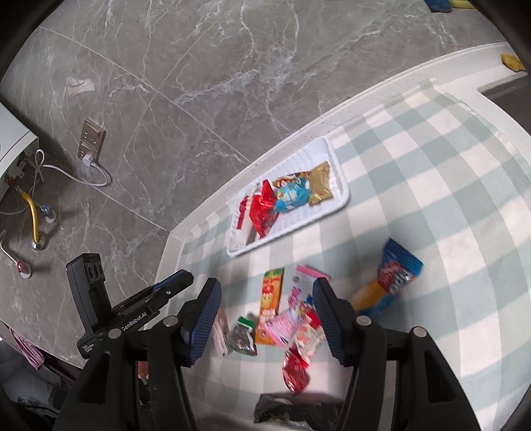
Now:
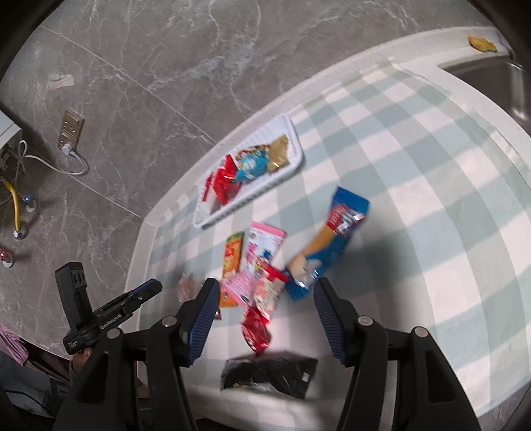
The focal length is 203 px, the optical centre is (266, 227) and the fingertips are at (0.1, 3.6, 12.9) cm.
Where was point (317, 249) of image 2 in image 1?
[365, 306]
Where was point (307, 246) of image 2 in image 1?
[354, 298]
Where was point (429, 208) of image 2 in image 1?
[473, 266]
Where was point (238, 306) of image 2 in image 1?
[276, 345]
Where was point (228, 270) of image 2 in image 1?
[266, 308]
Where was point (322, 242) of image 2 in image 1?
[371, 300]
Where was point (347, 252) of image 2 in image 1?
[392, 305]
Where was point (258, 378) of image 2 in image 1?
[294, 416]
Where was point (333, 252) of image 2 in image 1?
[380, 308]
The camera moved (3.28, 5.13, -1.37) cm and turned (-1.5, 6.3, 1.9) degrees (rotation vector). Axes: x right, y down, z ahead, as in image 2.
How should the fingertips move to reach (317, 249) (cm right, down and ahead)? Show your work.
In image 1: (365, 306)
Lens distortion: too large to triangulate
Depth by eye ≈ 20.6 cm
Right of the camera = (x - centre x) · depth / focal length = (317 - 266) · 20.6 / 203 = 5.2 cm
Down from the camera = (y - centre y) · depth / focal length = (249 - 227) · 20.6 / 203 = 2.2 cm
Offset = (right, down, depth) - fingertips = (5.2, 2.2, 20.6) - (0.1, 3.6, 12.9) = (5.1, -1.4, 7.7) cm
Between the fingers? no
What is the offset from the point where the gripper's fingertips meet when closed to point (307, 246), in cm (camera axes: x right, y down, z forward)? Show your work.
In image 1: (354, 298)
Lens distortion: too large to triangulate
Depth by eye ≈ 21.9 cm
Right of the camera = (x - centre x) · depth / focal length = (307 - 266) · 21.9 / 203 = 4.4 cm
Down from the camera = (y - centre y) · depth / focal length = (246 - 227) · 21.9 / 203 = 2.0 cm
Offset = (right, down, depth) - fingertips = (4.4, 2.0, 21.9) - (0.1, 3.6, 12.9) = (4.3, -1.6, 9.0) cm
Between the fingers? no
